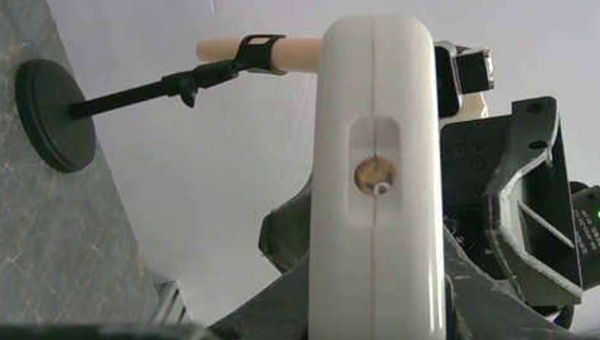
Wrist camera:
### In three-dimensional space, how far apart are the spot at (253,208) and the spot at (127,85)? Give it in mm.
229 mm

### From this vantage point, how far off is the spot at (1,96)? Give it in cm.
52 cm

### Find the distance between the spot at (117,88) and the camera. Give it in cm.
74 cm

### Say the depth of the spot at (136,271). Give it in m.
0.70 m

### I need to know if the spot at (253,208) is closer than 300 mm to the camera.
no

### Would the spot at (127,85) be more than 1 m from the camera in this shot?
no

